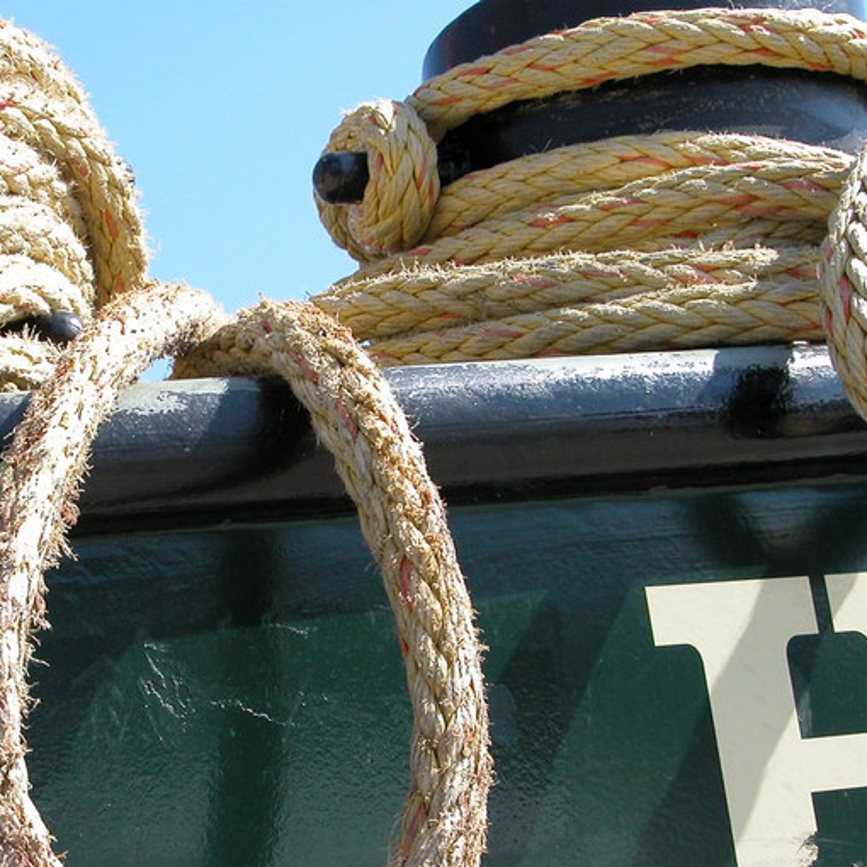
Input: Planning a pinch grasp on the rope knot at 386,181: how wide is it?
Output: Approx. 0.10 m.
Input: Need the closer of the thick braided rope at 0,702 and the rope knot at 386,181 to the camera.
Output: The thick braided rope.
